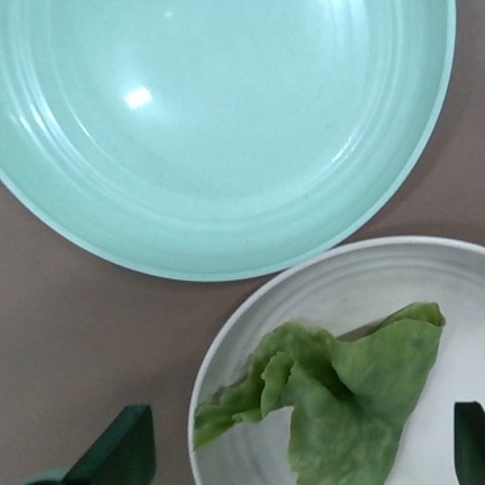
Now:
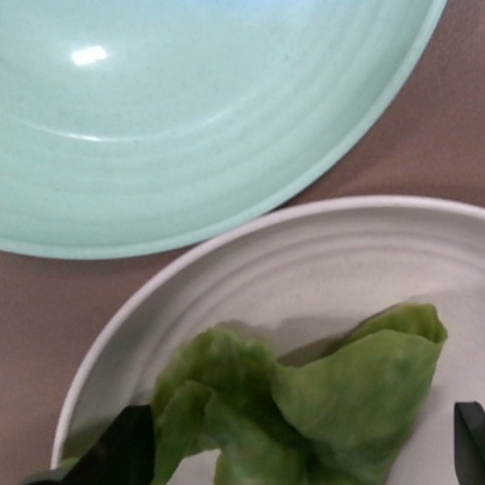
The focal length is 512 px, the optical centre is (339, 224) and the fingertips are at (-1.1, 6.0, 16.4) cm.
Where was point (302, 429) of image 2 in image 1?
[352, 385]
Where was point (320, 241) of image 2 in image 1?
[360, 264]
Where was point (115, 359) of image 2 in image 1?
[227, 345]
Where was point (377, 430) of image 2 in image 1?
[401, 386]
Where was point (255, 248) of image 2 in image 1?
[318, 270]
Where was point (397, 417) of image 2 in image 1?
[414, 377]
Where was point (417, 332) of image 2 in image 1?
[426, 320]
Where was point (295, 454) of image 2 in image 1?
[347, 403]
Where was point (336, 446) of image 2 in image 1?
[374, 397]
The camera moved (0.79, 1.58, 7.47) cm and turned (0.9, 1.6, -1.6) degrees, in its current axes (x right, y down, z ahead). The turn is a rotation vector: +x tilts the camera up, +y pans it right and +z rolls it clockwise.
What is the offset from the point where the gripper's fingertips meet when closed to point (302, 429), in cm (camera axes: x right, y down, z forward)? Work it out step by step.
In image 1: (352, 385)
Lens distortion: small
Corrected for the turn = (352, 385) rotated by (-0.9, -1.6, 1.6) degrees = (333, 394)
Parallax in y = 394 - 429 = -35 px
Pixels from centre = 394 - 224 = 170 px
Depth = (focal length · move down - pixels from centre · move ahead) / parallax = (512 · 1.58 - 170 · 7.47) / (-35) = (808.96 - 1269.9) / (-35) = -460.94 / (-35) = 13.2 cm
Right of the camera = (x - centre x) · depth / focal length = (302 - 339) · 13.2 / 512 = -1.0 cm
Down from the camera = (y - centre y) · depth / focal length = (429 - 224) · 13.2 / 512 = 5.3 cm
From the fingertips = (right, down, depth) - fingertips = (-1.0, 5.3, 13.2) - (-1.1, 6.0, 16.4) = (0.1, -0.7, -3.2) cm
Would closing now pinch that exact spot? maybe
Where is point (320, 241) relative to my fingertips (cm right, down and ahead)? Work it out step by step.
In image 1: (360, 264)
Lens distortion: small
Corrected for the turn = (360, 264) rotated by (-0.9, -1.6, 1.6) degrees = (344, 272)
Parallax in y = 272 - 241 = 31 px
Pixels from centre = 272 - 224 = 48 px
Depth = (focal length · move down - pixels from centre · move ahead) / parallax = (512 · 1.58 - 48 · 7.47) / 31 = (808.96 - 358.56) / 31 = 450.4 / 31 = 14.5 cm
Right of the camera = (x - centre x) · depth / focal length = (320 - 339) · 14.5 / 512 = -0.5 cm
Down from the camera = (y - centre y) · depth / focal length = (241 - 224) · 14.5 / 512 = 0.5 cm
From the fingertips = (right, down, depth) - fingertips = (-0.5, 0.5, 14.5) - (-1.1, 6.0, 16.4) = (0.6, -5.5, -1.9) cm
Would closing now pinch that exact spot? no
